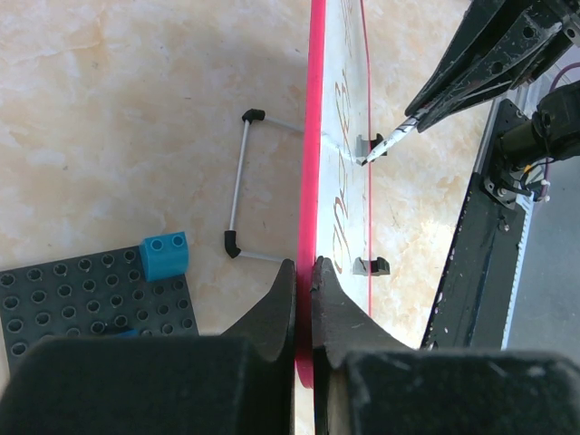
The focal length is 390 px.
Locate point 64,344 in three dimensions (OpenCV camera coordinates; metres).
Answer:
(-0.020, 0.011, 0.036)

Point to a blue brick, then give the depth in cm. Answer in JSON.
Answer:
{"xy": [163, 256], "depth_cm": 30.3}

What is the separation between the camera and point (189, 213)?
0.360 m

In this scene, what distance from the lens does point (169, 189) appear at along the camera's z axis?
14.07 inches

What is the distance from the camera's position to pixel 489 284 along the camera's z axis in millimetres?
515

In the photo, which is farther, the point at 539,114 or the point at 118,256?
the point at 539,114

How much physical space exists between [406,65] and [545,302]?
404 millimetres

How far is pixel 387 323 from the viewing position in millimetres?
431

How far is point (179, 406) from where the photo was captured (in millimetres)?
32

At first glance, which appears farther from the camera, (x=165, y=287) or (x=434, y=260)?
(x=434, y=260)

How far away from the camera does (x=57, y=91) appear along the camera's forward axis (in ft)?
1.100

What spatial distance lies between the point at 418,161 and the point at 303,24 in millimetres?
227

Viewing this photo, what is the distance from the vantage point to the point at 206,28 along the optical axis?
41.5cm

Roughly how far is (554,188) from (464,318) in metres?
0.339

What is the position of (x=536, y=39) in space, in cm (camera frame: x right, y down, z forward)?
(15.3, -11.1, 23.4)

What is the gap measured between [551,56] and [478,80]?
0.173 ft

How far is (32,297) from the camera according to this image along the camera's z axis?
28.2 cm

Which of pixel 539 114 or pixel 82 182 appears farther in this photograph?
pixel 539 114

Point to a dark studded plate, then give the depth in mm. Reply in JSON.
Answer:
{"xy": [90, 304], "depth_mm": 296}
